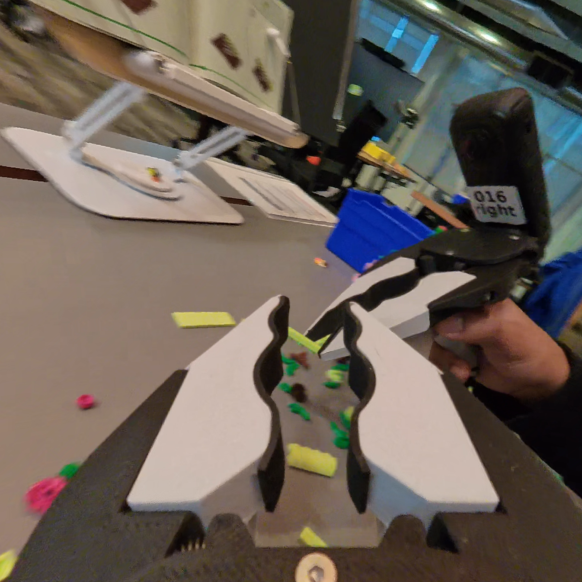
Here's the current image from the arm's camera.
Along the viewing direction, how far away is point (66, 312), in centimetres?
24.1 centimetres

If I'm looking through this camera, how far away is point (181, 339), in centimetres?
26.8 centimetres

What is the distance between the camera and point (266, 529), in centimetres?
17.1 centimetres

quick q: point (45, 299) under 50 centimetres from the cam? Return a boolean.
true

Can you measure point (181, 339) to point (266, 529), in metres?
0.148 metres

